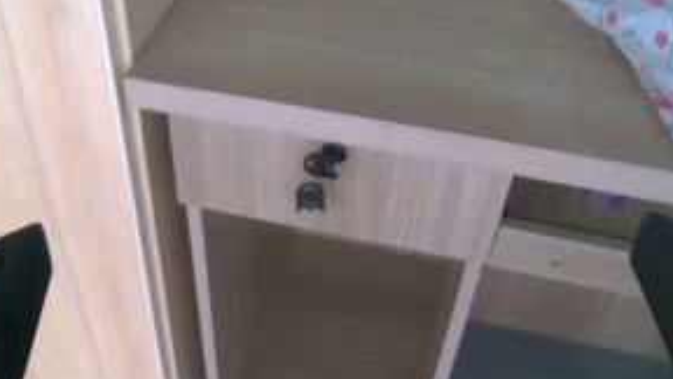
- Could you tell me how far apart the point at 332,288 and the point at 407,324 really are? Tell me briefly.
- The distance from the point at 332,288 to the point at 407,324 is 122 mm.
- how far is it the point at 85,181 to the point at 330,195
Tell me briefly.
- The distance from the point at 85,181 to the point at 330,195 is 222 mm.
- How far does the point at 407,324 lie from the point of view of this shot? Tell me briefly.
- The range from the camera to the point at 407,324 is 1113 mm.
